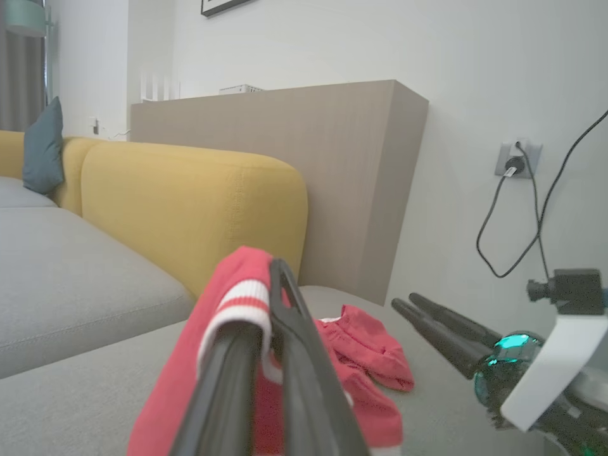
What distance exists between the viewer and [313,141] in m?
0.943

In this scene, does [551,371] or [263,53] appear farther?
[263,53]

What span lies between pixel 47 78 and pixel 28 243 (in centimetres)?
303.5

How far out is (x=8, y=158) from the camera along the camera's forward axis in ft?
6.586

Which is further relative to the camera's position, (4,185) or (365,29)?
(4,185)

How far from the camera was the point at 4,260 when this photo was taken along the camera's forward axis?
638mm

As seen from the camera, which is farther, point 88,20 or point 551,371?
point 88,20

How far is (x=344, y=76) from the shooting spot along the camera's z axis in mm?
1170

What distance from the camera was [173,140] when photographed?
1.429 metres

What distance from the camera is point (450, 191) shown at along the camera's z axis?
0.989 meters

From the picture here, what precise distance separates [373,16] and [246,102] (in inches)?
20.14

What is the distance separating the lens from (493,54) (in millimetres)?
900

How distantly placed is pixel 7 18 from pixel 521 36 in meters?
3.395

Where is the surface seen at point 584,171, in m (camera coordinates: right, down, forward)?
(0.675, -0.135, 0.807)

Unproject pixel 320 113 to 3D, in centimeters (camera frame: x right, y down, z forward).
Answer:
(4.5, -33.4, 92.5)

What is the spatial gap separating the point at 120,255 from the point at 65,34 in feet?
8.678

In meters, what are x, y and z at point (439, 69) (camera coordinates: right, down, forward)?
(0.401, -0.472, 0.981)

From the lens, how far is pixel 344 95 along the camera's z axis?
87.1 cm

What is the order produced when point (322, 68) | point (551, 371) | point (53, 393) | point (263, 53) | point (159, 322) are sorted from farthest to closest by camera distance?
point (263, 53) > point (322, 68) > point (159, 322) > point (53, 393) > point (551, 371)

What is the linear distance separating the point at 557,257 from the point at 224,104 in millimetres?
1152

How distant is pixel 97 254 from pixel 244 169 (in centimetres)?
48.3

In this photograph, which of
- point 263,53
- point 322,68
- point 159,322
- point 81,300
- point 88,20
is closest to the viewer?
point 81,300

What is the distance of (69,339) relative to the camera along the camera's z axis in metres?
0.502
